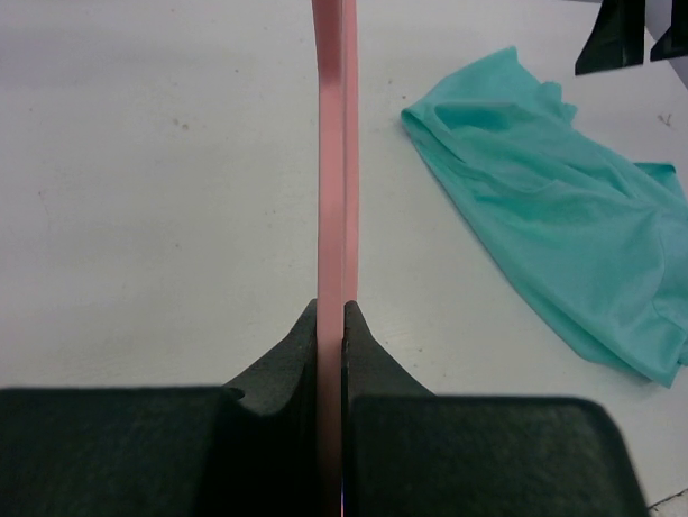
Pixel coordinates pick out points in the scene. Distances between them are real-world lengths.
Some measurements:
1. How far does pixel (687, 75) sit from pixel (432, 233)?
64.8 cm
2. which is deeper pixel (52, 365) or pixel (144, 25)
pixel (144, 25)
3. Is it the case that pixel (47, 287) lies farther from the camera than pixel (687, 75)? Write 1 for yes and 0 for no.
0
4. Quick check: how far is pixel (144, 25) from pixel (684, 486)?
74.2 cm
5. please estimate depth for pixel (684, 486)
41.7 cm
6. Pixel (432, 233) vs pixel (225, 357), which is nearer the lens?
pixel (225, 357)
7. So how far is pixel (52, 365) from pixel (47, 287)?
6.5 cm
